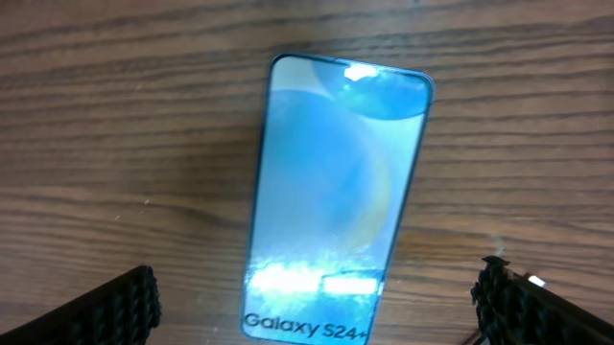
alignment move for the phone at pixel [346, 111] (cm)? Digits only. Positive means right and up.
+1.9, +3.4

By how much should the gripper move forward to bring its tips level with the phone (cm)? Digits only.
7.0

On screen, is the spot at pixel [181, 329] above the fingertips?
no

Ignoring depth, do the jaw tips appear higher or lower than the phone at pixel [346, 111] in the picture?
lower

